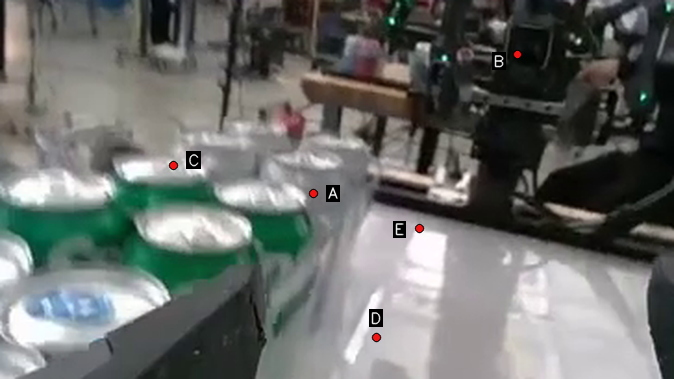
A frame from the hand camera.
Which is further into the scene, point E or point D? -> Point E is deeper.
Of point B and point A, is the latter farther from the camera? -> no
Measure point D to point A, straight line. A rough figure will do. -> Close to 128 millimeters.
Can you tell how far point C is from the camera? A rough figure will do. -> The depth is 389 millimeters.
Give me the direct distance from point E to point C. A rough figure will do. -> Close to 382 millimeters.
